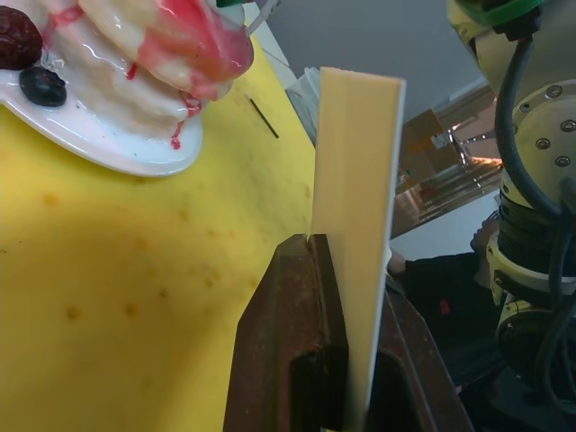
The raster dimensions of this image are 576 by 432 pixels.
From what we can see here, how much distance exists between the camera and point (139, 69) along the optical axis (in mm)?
130

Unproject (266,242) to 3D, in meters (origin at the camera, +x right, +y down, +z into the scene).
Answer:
(-0.014, 0.016, 0.226)

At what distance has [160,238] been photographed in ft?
0.50

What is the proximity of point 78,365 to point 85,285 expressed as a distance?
2.4 cm

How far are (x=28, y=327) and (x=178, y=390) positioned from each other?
2.04 inches

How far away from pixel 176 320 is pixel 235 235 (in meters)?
0.07

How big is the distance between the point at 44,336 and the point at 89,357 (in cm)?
1.4

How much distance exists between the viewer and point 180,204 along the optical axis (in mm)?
173

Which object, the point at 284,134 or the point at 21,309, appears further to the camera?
the point at 284,134

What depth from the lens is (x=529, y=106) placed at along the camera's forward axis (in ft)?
0.58

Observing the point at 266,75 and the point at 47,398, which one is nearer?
the point at 47,398

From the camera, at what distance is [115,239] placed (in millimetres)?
132

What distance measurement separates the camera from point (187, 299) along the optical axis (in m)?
0.15

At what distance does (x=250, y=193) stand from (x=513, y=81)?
6.15 inches

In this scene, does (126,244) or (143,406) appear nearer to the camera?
(143,406)

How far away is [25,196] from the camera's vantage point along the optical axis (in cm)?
11.2

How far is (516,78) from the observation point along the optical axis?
0.16 meters

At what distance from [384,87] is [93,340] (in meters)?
0.11

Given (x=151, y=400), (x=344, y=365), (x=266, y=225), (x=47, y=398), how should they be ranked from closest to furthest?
(x=344, y=365)
(x=47, y=398)
(x=151, y=400)
(x=266, y=225)

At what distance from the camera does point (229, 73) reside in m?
0.14

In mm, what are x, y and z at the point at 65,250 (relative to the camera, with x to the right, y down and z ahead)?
(-72, 11, 114)

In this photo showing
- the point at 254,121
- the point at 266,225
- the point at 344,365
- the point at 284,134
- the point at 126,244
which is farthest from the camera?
the point at 284,134

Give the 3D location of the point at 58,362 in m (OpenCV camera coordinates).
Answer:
(-0.063, 0.040, 0.097)
